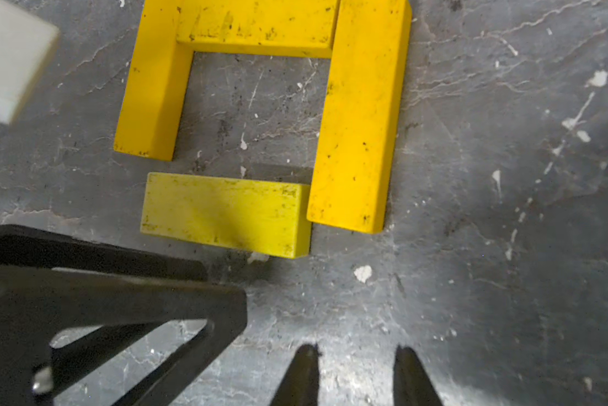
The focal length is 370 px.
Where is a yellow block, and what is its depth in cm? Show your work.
Position in the image: (358, 124)
Edges: (324, 106), (397, 116)
Apparent span = √((397 - 324)² + (116 - 106)²) = 74 px
Actual span ≈ 3.0 cm
Depth = focal length · actual span / apparent span = 370 · 3.0 / 74 = 15.0 cm
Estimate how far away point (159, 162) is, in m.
0.201
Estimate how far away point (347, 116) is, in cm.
14.8
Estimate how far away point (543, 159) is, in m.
0.134
